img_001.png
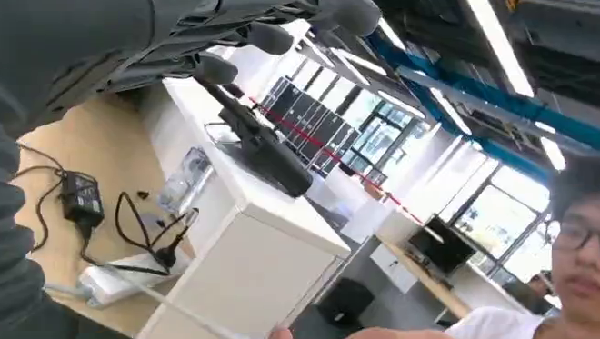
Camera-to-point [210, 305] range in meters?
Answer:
That's 0.454 metres.
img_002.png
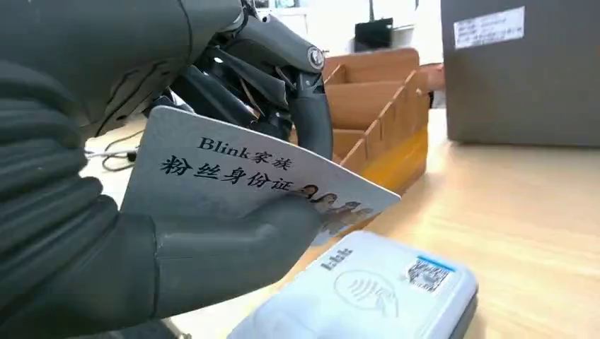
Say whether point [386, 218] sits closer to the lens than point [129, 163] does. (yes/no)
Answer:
yes
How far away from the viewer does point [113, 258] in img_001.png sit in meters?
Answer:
Roughly 0.564 metres from the viewpoint.
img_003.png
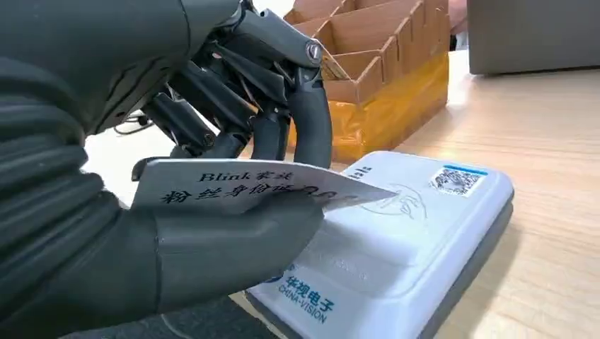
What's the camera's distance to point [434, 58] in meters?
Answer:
It's roughly 0.269 metres from the lens.
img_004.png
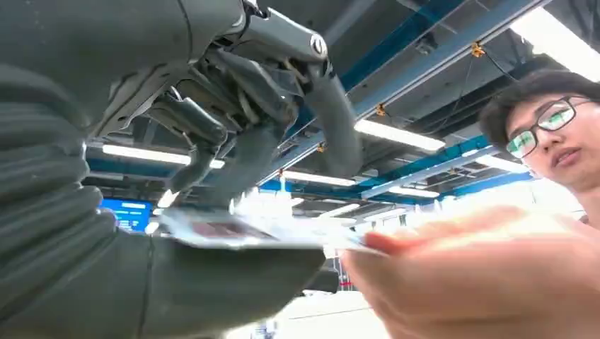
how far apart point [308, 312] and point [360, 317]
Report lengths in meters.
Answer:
Around 0.074 metres, point to point.
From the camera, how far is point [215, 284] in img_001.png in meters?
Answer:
Approximately 0.443 metres.
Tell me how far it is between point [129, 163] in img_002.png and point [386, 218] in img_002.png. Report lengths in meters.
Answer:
Roughly 0.506 metres in a straight line.
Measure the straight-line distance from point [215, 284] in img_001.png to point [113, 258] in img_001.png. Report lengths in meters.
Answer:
The distance is about 0.213 metres.
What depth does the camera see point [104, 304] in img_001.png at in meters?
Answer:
Maybe 0.477 metres.
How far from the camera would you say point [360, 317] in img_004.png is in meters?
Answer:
Depth: 0.388 metres.
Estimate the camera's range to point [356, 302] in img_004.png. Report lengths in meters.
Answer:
Roughly 0.396 metres.
